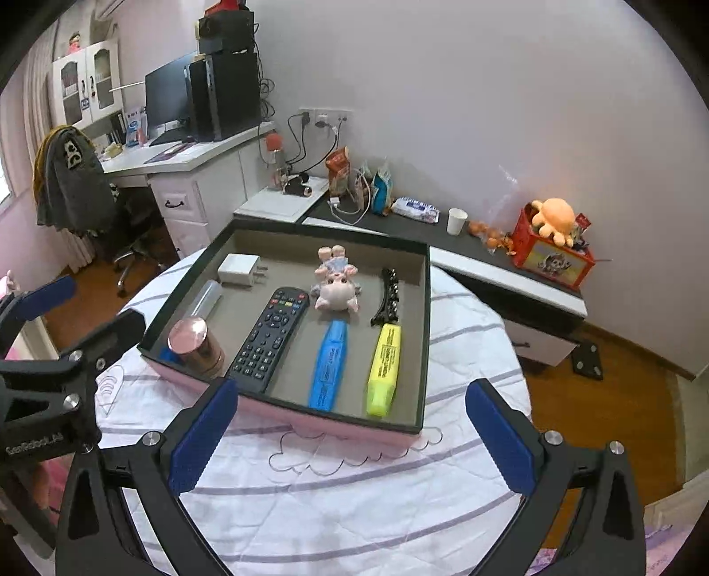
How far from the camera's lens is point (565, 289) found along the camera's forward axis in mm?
829

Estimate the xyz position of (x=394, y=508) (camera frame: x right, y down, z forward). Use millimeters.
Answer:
(38, 175, 183)

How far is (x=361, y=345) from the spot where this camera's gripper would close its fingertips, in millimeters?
165

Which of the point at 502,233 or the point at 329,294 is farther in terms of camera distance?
the point at 502,233

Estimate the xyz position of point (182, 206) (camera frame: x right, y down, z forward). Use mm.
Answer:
(-634, -368, 848)

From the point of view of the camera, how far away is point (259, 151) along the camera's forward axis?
1019 millimetres

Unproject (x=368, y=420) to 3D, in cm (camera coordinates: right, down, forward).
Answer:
(1.4, 8.7, 19.0)

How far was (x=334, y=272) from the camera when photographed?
312 millimetres

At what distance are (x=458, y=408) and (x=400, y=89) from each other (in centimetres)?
106.1

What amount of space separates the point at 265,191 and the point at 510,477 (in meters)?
1.26

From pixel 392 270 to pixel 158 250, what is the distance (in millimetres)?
1788

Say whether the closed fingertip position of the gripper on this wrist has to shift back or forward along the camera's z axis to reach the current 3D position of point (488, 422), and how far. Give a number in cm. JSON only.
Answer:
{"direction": "back", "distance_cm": 4.2}

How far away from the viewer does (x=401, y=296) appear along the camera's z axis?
34.2 cm

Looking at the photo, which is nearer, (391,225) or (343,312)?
(343,312)

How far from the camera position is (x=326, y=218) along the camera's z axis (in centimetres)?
102.3

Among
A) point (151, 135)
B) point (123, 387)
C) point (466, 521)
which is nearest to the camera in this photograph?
point (466, 521)

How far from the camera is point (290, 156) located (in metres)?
1.15

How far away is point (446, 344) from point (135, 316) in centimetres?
29.3

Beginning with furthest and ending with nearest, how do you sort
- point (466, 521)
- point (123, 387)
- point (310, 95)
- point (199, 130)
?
1. point (310, 95)
2. point (199, 130)
3. point (123, 387)
4. point (466, 521)

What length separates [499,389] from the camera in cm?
25.7

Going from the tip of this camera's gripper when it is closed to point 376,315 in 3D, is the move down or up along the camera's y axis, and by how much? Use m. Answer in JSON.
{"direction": "up", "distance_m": 0.023}

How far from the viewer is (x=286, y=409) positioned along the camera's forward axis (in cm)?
19.8

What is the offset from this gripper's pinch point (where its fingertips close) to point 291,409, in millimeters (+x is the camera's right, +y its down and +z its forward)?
(-46, 45, 66)

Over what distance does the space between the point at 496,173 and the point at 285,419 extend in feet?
3.58

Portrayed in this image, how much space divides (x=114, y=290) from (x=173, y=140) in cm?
101.1

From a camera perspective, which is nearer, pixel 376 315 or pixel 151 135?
pixel 376 315

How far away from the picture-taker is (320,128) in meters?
1.00
